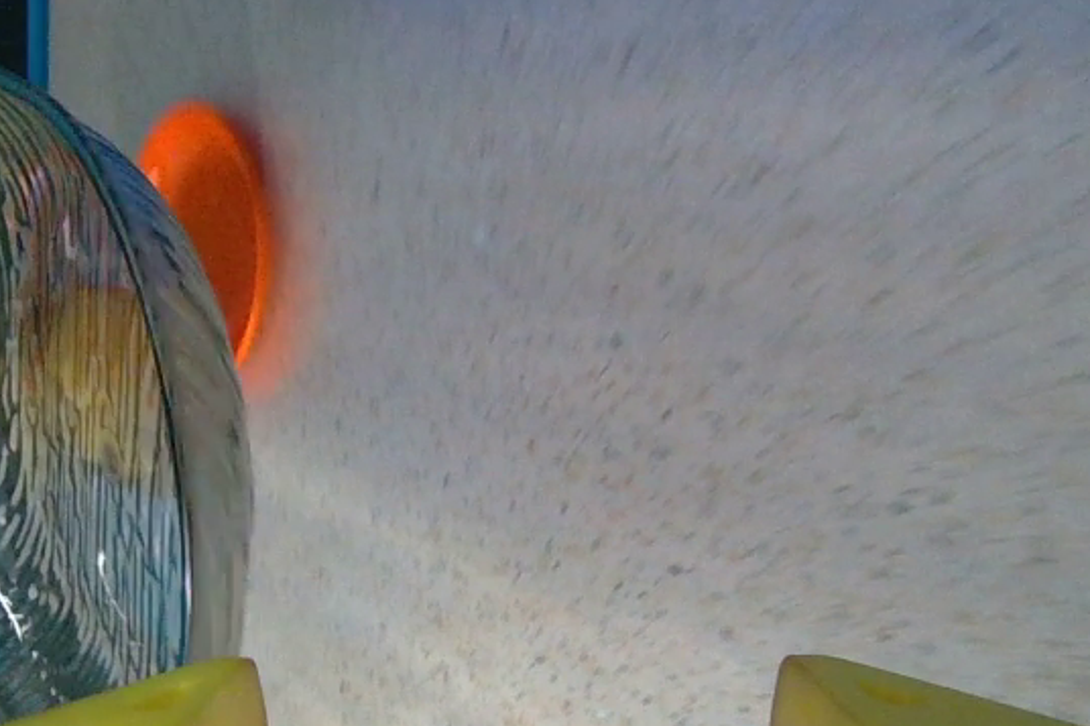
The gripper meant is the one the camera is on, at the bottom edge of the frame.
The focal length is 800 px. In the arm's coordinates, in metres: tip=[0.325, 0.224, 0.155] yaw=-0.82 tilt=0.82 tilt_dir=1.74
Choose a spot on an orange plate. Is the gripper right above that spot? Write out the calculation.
Orange plate: pixel (202, 165)
Where the gripper would land: (899, 513)
Gap right in the image ≈ -0.338 m
Gap up in the image ≈ 0.144 m
Image right, in the arm's axes = (cos(yaw), sin(yaw)) = (cos(-0.82), sin(-0.82)) = (0.682, -0.731)
Image up, in the arm's axes = (-sin(yaw), cos(yaw)) = (0.731, 0.682)
Move = gap right * image right + gap up * image up = -0.338 * (0.682, -0.731) + 0.144 * (0.731, 0.682) = (-0.125, 0.345) m
New position = tip + move = (0.325, 0.224) + (-0.125, 0.345) = (0.200, 0.569) m
Length of the move = sqrt((-0.125)^2 + 0.345^2) = 0.367 m
Lined up (within 0.02 m)? 0.367 >= 0.02, so no
